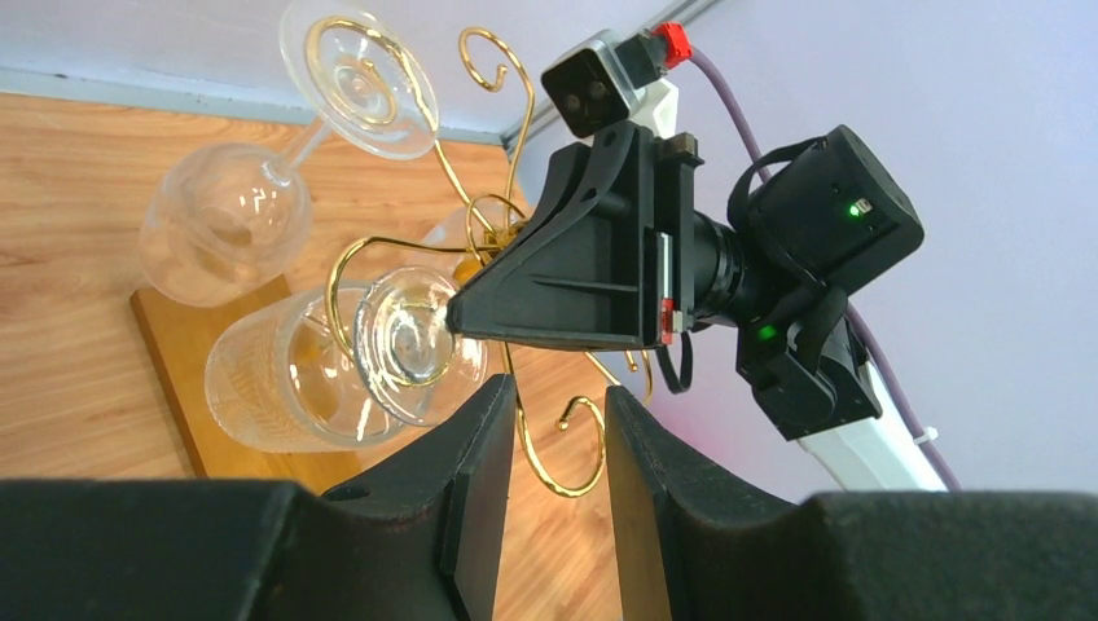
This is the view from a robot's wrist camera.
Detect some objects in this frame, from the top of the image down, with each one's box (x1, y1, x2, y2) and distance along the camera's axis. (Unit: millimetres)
1. clear wine glass: [206, 267, 487, 453], 192 mm
2. brown wooden board: [131, 277, 361, 493], 429 mm

